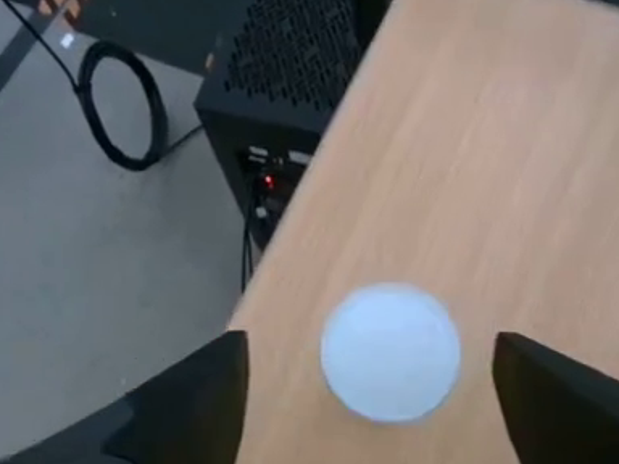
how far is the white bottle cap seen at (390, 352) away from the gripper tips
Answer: 1.6 cm
